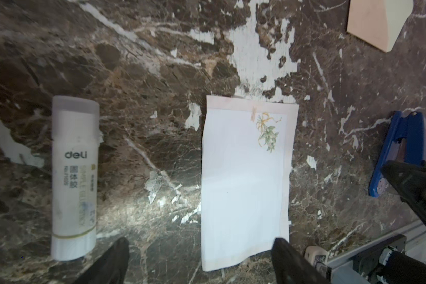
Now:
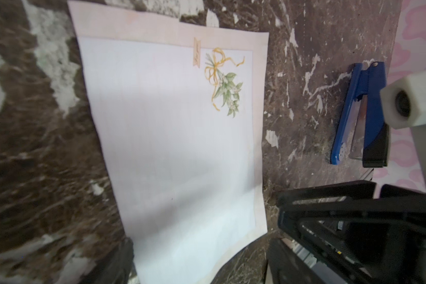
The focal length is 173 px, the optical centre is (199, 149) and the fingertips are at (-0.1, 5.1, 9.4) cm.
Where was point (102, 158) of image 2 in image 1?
[201, 161]
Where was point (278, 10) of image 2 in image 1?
[319, 81]
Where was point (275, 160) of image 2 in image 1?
[313, 179]
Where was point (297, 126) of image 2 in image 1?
[333, 156]
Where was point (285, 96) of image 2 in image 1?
[323, 134]
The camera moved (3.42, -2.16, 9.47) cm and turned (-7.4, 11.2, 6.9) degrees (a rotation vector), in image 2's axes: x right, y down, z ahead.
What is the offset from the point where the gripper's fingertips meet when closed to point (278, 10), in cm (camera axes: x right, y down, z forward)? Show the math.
Match in image 1: (319, 81)
Lens distortion: small
With the camera's turn undone = (319, 81) rotated by (7.4, -11.2, -6.9) degrees = (271, 51)
Disparity in y = 51 − 10 = 41 px
Pixels from centre = 51 − 149 = -98 px
Depth = (focal length × move down − pixels from centre × move ahead) / disparity = (173 × (-2.16) − (-98) × 9.47) / 41 = (-373.68 − (-928.06)) / 41 = 554.38 / 41 = 13.5 cm
Right of the camera ≈ 6.2 cm
Down from the camera ≈ -10.1 cm
From the fingertips = (right, down, depth) − fingertips = (6.2, -10.1, 13.5) − (-0.1, 5.1, 9.4) = (6.3, -15.2, 4.1) cm
Between the fingers? no
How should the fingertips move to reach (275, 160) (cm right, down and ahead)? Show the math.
Match in image 1: (313, 179)
Lens distortion: small, but non-square pixels can throw off triangulation
Estimated depth ≈ 17.7 cm
Right of the camera = (x − centre x) × depth / focal length = (275 − 199) × 17.7 / 173 = 7.8 cm
Down from the camera = (y − centre y) × depth / focal length = (160 − 149) × 17.7 / 173 = 1.1 cm
From the fingertips = (right, down, depth) − fingertips = (7.8, 1.1, 17.7) − (-0.1, 5.1, 9.4) = (7.9, -4.0, 8.3) cm
Between the fingers? no
